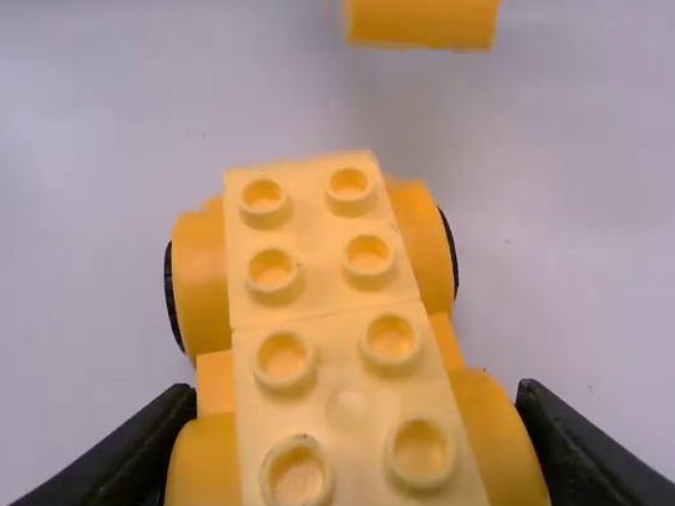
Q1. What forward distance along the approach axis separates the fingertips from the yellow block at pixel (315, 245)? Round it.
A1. ~1 centimeter

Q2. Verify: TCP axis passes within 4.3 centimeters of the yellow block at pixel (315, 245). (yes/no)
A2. Yes

